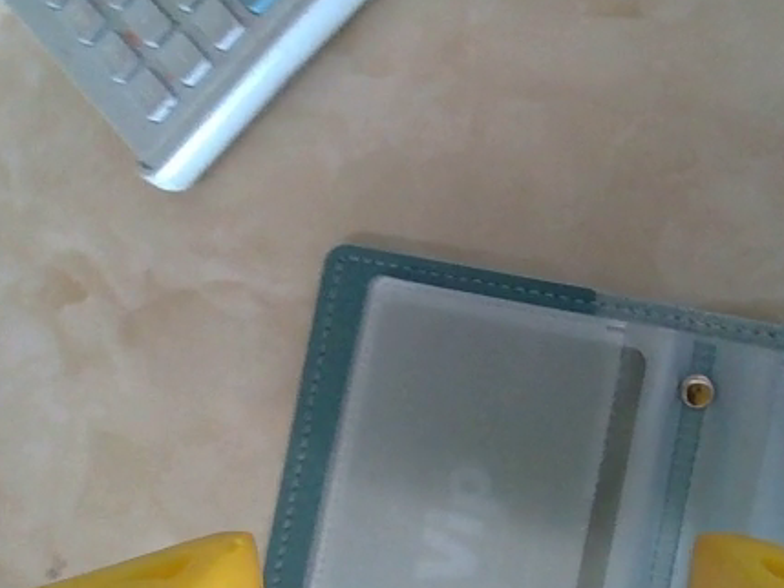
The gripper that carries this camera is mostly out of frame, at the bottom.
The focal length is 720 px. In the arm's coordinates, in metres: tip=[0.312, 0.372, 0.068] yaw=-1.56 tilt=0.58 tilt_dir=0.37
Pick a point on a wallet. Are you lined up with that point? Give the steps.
Wallet: pixel (490, 455)
Spot straight below the gripper: (531, 500)
Offset right in the picture ≈ -0.008 m
Offset up in the picture ≈ 0.008 m
Picture right, in the arm's axes = (cos(yaw), sin(yaw)) = (cos(-1.56), sin(-1.56)) = (0.011, -1.000)
Picture up, in the arm's axes = (-sin(yaw), cos(yaw)) = (1.000, 0.011)
Move = offset right × picture right + offset up × picture up = -0.008 × (0.011, -1.000) + 0.008 × (1.000, 0.011) = (0.008, 0.008) m
Target = tip + move = (0.312, 0.372) + (0.008, 0.008) = (0.320, 0.380) m
Length of the move = √(0.008² + 0.008²) = 0.011 m
Lined up (within 0.02 m)? 0.011 < 0.02, so yes
